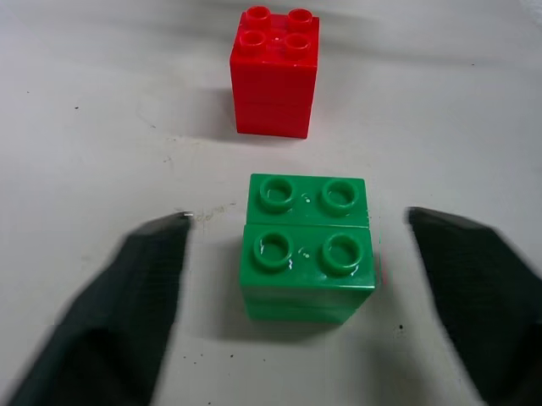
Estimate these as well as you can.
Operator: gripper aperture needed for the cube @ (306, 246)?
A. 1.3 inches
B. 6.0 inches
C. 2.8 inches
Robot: A
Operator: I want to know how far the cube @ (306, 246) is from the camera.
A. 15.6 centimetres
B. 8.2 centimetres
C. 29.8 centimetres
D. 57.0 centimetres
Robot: B
